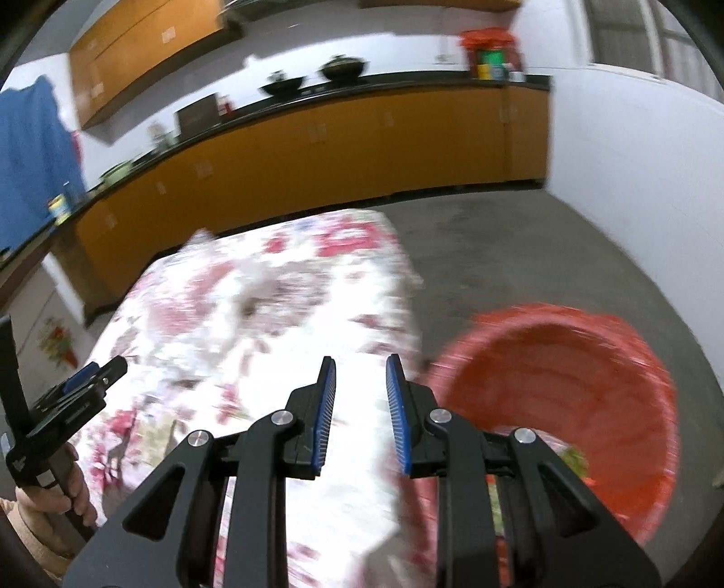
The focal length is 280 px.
depth from camera for the spot at pixel 471,278
1.088 m.

Where in the image do you see the orange liner, and how far from the camera (in metres)? If it isn't there, say "not visible".
583,407, 0.253 m

Camera distance of the spot at pixel 428,186?
1.666 m.

